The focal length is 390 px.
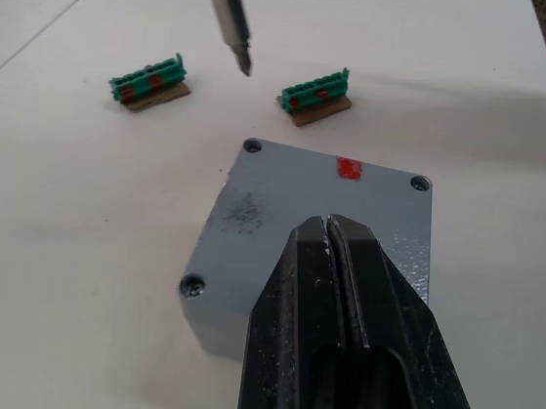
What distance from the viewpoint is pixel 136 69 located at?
26.1 centimetres

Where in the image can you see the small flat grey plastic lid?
(309,212)

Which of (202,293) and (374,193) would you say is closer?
(202,293)

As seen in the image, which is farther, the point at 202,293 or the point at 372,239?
the point at 202,293

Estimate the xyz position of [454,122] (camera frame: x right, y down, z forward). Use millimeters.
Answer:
(120, -54, 246)

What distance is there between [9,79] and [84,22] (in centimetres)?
7.5

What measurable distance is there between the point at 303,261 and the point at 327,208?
0.215 ft

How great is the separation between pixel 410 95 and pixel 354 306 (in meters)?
0.232

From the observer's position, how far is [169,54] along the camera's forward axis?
0.272 metres

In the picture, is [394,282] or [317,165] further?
[317,165]

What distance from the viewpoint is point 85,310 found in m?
0.164

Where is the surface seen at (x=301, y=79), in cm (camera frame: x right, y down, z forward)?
(2.0, -8.6, 26.2)

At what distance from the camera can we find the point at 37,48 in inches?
10.72

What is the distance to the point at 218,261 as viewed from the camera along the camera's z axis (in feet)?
0.396

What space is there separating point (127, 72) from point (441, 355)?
0.260 m

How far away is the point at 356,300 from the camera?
2.49 inches

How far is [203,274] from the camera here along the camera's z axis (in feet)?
0.387

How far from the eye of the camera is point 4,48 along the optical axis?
0.272 m
